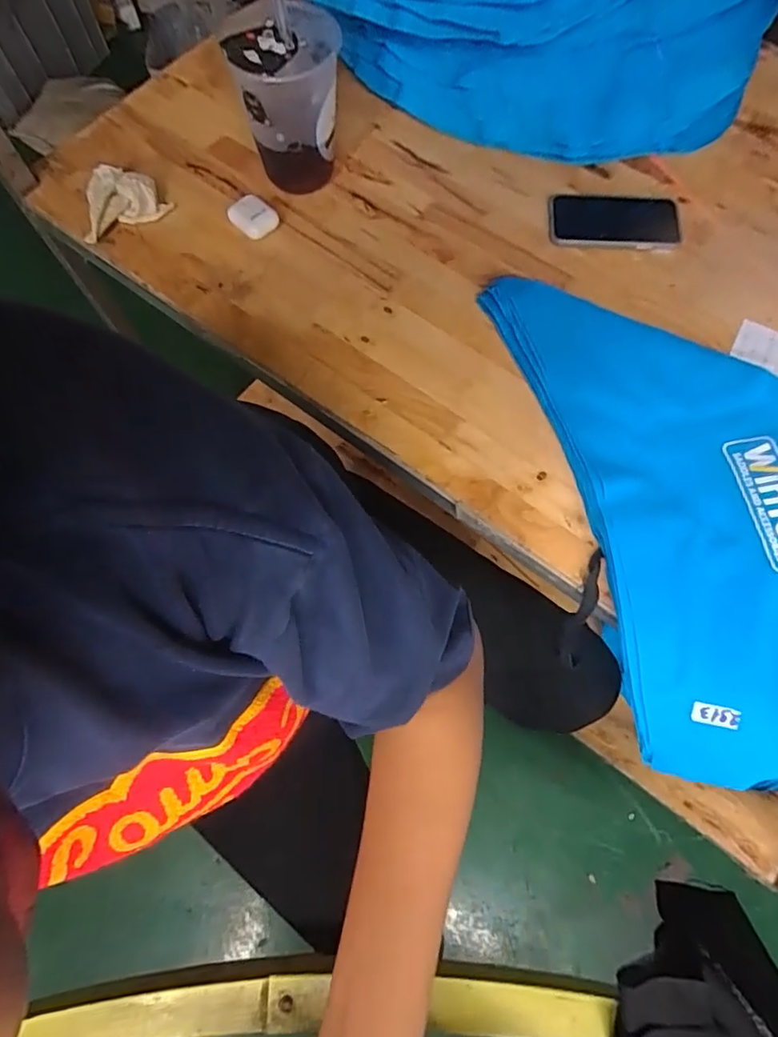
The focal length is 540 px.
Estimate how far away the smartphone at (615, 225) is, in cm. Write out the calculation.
Edge pixels: (548, 219), (679, 225)
Physical span across the view ~ 15.0 cm
Span in pixels = sqrt((679 - 548)**2 + (225 - 219)**2) = 131 px
Distance = focal length * physical span / span in pixels = 540 * 15.0 / 131 = 61.8 cm
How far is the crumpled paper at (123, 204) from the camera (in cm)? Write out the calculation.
Edge pixels: (87, 204), (172, 204)
Physical span across the view ~ 9.8 cm
Span in pixels = 172 - 87 = 85 px
Distance = focal length * physical span / span in pixels = 540 * 9.8 / 85 = 62.3 cm
